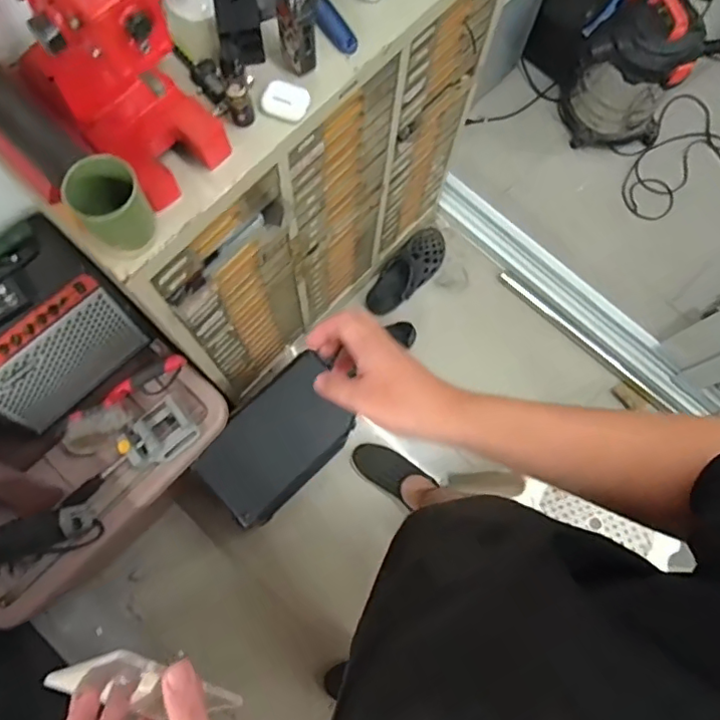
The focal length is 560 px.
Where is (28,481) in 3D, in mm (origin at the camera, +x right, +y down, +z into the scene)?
(-603, 222, 1003)

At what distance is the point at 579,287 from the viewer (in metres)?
1.578

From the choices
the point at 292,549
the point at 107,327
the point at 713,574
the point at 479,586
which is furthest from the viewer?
the point at 292,549

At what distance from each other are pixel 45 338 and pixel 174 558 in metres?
0.739

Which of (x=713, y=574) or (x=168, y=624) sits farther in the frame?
(x=168, y=624)

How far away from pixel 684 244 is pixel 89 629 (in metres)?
2.008

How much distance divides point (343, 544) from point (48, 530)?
687 mm

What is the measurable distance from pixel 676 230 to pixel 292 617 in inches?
63.47

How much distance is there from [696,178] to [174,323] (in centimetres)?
175.6

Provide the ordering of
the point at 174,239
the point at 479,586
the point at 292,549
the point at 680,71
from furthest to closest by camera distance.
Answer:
the point at 680,71
the point at 292,549
the point at 174,239
the point at 479,586

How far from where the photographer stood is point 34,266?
92.2 centimetres

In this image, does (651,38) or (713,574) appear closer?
(713,574)

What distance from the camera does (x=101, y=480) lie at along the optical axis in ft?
3.574

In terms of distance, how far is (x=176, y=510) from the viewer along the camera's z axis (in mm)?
1440

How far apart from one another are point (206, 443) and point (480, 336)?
843 millimetres

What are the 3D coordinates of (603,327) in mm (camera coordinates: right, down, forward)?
(665, -86, 1575)

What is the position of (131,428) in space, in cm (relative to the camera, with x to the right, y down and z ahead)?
(-45.2, 13.6, 109.6)

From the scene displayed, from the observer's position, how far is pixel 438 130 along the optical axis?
3.903 ft

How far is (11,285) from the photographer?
35.04 inches

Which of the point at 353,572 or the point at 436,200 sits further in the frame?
the point at 436,200

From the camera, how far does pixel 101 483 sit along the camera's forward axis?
3.564 ft

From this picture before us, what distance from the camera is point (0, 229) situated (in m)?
0.911

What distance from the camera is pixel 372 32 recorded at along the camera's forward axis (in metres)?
0.784
